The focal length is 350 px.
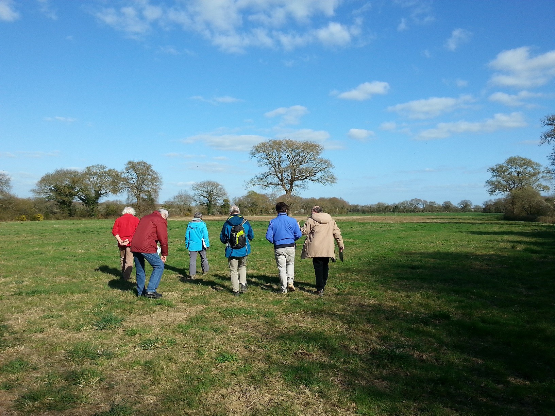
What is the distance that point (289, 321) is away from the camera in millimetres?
6289

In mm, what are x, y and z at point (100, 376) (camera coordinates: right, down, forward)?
(-2105, 2000, 4199)

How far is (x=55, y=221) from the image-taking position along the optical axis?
174 ft

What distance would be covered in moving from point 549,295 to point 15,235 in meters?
30.5

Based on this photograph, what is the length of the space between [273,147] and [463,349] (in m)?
46.6

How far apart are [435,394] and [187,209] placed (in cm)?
7876

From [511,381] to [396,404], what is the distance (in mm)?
1578

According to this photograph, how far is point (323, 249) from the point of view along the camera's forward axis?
7961mm

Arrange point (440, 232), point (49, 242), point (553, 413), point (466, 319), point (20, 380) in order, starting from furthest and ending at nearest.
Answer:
point (440, 232) > point (49, 242) > point (466, 319) > point (20, 380) > point (553, 413)

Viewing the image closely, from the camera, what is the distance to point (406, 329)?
583 centimetres

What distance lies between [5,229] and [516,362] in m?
38.7

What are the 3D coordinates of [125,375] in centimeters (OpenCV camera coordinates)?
(-184, 203, 429)

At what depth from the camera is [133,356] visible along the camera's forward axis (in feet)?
15.9

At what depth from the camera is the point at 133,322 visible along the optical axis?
6297 millimetres

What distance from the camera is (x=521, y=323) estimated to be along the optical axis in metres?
5.94

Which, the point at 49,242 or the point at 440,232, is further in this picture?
the point at 440,232

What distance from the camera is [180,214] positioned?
246 ft

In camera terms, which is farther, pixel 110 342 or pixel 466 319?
pixel 466 319

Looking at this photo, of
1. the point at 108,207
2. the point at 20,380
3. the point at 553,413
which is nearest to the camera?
the point at 553,413

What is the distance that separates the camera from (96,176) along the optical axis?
63688mm

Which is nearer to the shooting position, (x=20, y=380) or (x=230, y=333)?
(x=20, y=380)

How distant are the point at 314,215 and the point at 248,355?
4.17m

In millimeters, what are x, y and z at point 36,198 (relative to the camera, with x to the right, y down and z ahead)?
(-42120, -1697, 61812)
